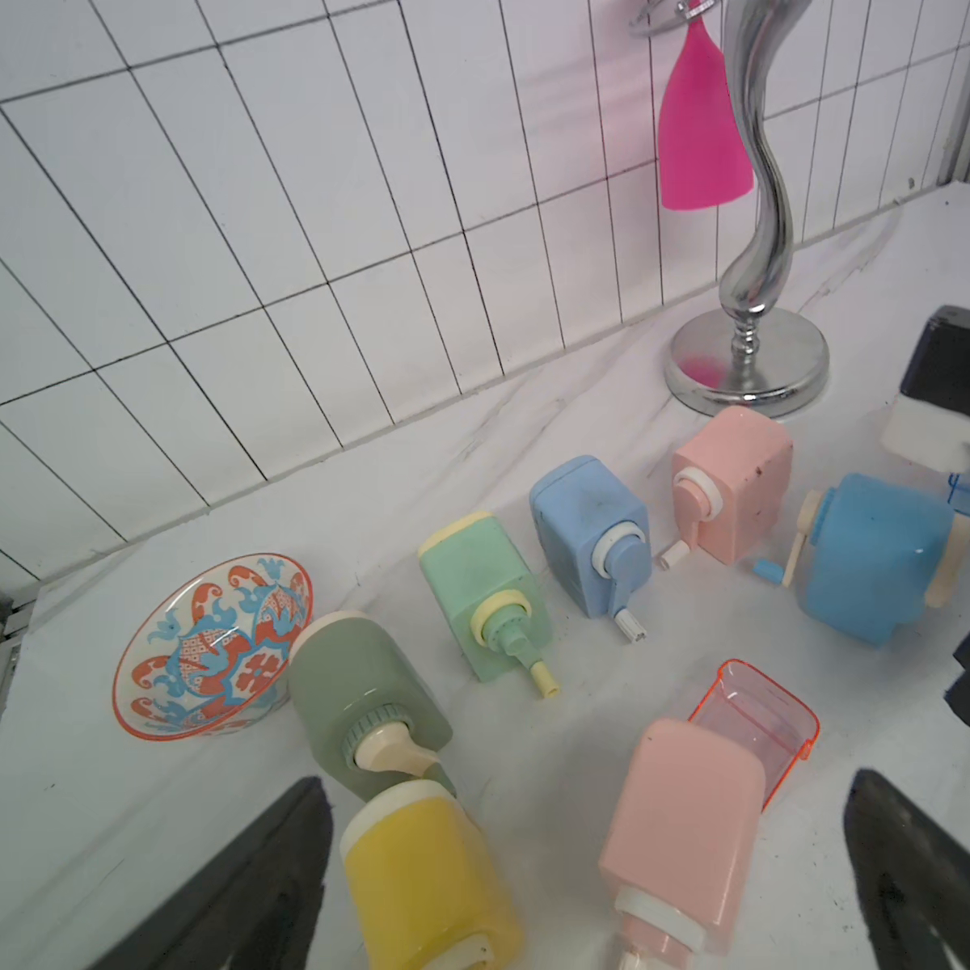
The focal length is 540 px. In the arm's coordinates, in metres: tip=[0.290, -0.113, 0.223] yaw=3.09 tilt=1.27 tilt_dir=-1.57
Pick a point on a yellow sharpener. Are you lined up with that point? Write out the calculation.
Yellow sharpener: at (426, 872)
Spot straight below the gripper: (625, 941)
Error right in the picture ~ -0.073 m
Error up in the picture ~ 0.019 m
Picture right, in the arm's axes = (cos(yaw), sin(yaw)) = (cos(3.09), sin(3.09)) = (-0.999, 0.052)
Picture up, in the arm's axes = (-sin(yaw), cos(yaw)) = (-0.052, -0.999)
Move = error right * picture right + error up * picture up = -0.073 * (-0.999, 0.052) + 0.019 * (-0.052, -0.999) = (0.072, -0.023) m
Target = tip + move = (0.290, -0.113) + (0.072, -0.023) = (0.362, -0.136) m
Length of the move = sqrt(0.072**2 + (-0.023)**2) = 0.076 m
Lined up (within 0.02 m)? 0.076 >= 0.02, so no
